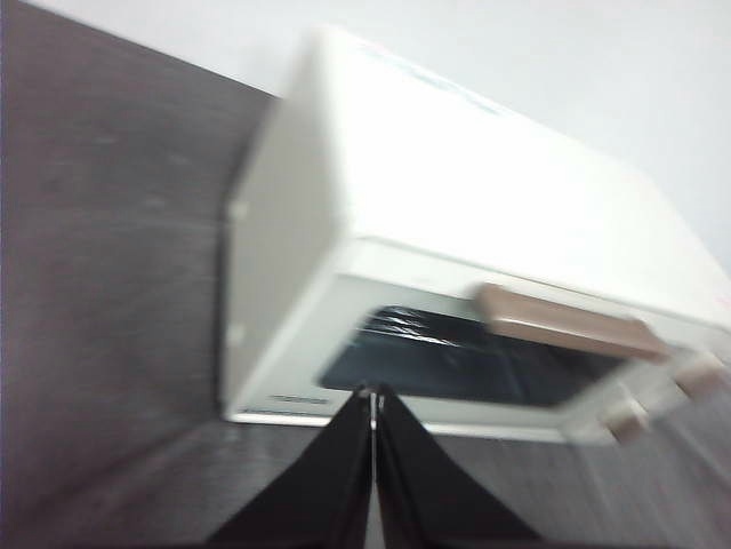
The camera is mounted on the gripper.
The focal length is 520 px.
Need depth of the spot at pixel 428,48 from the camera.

Approximately 65.7 centimetres.

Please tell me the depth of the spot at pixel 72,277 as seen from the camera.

Approximately 36.7 centimetres.

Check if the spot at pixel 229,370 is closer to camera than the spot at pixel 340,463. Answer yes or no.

No.

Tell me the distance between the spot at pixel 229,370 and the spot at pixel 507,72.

Approximately 55.3 centimetres.

